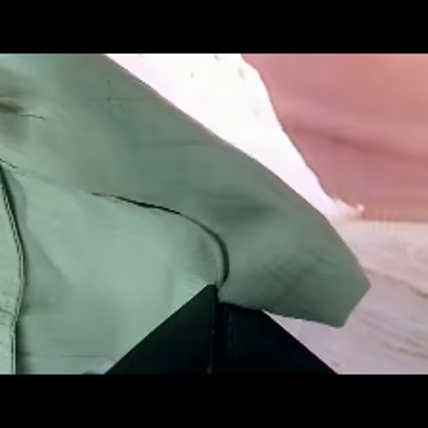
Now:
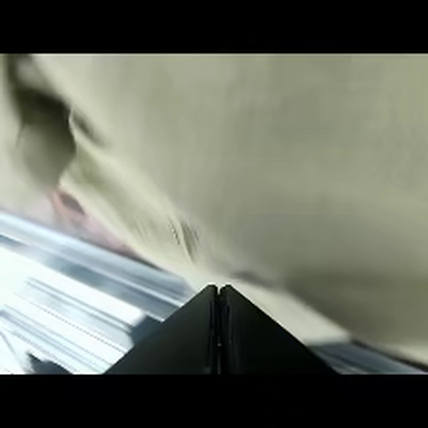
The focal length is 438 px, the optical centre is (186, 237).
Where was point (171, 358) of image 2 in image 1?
on the gripper
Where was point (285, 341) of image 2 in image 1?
on the gripper
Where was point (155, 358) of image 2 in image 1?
on the gripper
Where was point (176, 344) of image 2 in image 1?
on the gripper
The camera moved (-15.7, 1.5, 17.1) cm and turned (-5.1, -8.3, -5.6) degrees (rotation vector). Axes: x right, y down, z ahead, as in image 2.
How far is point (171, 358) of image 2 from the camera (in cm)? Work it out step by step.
In image 1: it moves with the camera, so can't triangulate
Estimated depth ~ 11.1 cm
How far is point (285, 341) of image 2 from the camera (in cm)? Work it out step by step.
In image 1: it moves with the camera, so can't triangulate
Estimated depth ~ 12.2 cm
